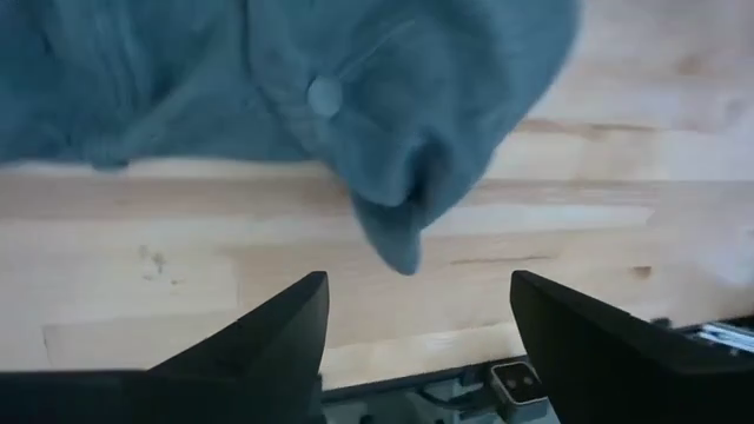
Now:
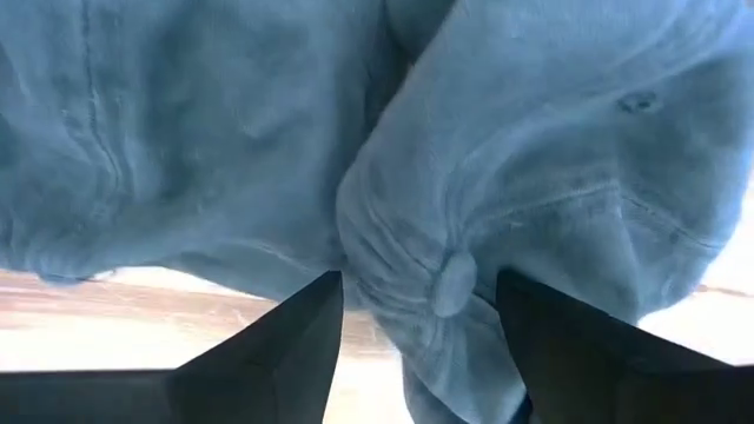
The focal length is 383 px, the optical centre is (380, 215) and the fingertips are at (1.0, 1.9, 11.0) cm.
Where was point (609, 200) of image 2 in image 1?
[418, 32]
